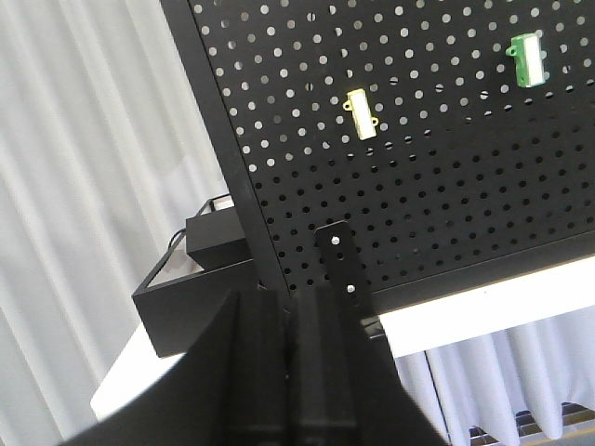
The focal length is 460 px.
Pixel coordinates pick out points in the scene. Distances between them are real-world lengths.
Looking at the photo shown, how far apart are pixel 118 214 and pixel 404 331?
3.025 feet

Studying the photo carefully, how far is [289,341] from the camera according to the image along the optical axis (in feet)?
0.306

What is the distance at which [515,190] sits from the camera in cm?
37.9

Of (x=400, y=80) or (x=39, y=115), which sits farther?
(x=39, y=115)

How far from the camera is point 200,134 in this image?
1175 millimetres

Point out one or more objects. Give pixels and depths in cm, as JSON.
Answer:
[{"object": "black box", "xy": [186, 287], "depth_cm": 43.6}]

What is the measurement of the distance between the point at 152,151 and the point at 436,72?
0.868 meters

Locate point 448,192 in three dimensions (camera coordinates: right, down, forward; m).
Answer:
(0.132, -0.008, 0.379)

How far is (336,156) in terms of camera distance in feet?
1.223

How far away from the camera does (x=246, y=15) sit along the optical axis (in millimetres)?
346

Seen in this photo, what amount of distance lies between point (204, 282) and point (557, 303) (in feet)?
0.990

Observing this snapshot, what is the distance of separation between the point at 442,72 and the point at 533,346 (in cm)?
104.0

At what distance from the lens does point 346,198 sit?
382mm

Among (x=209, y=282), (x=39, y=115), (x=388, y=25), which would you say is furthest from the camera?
(x=39, y=115)

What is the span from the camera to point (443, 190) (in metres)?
0.379

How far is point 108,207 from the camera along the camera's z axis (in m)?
1.133

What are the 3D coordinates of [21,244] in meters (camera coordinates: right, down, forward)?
(-0.674, 0.107, 1.179)

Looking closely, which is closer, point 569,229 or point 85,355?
point 569,229
